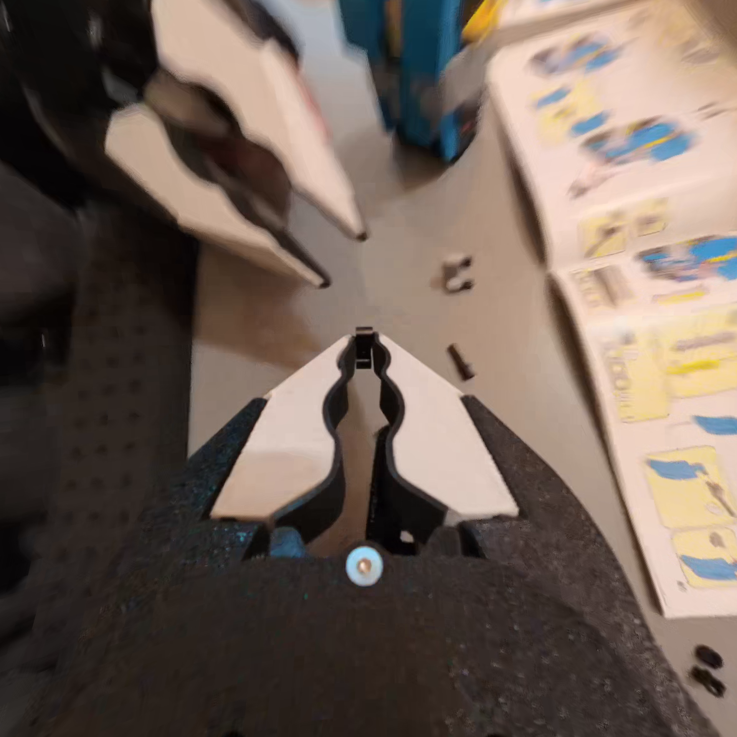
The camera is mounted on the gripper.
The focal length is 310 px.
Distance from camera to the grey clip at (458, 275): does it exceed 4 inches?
Yes
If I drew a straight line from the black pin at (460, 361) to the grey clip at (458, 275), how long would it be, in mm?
roughly 57 millimetres
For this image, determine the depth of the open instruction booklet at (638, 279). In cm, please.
The camera is 16.9 centimetres from the open instruction booklet at (638, 279).
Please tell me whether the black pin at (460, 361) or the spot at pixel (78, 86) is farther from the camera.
Looks like the black pin at (460, 361).
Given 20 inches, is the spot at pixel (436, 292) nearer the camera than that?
Yes
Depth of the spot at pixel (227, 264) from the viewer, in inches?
Its depth is about 9.7 inches.
